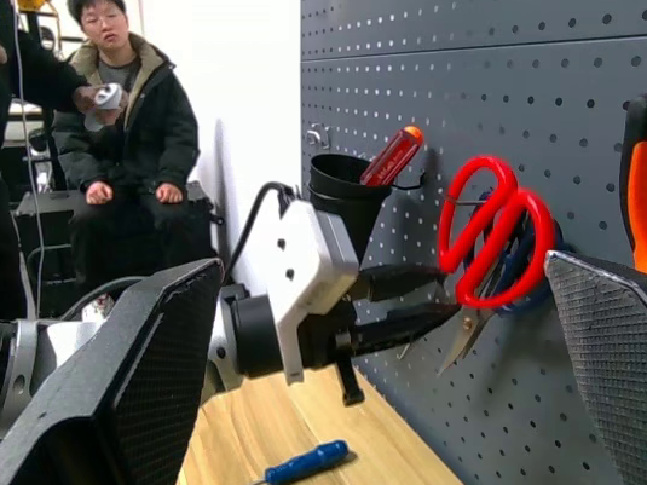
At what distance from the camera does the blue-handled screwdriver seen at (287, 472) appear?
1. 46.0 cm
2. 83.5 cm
1. 46.0 cm
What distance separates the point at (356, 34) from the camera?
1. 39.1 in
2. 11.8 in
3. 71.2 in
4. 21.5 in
4. 21.5 in
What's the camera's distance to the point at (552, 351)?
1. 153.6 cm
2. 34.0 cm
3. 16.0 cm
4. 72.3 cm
2. 34.0 cm
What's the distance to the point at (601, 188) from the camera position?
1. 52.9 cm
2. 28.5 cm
2. 28.5 cm
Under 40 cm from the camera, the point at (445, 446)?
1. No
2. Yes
1. No
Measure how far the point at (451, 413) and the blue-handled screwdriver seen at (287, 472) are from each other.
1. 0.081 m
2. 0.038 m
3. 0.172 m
3. 0.172 m
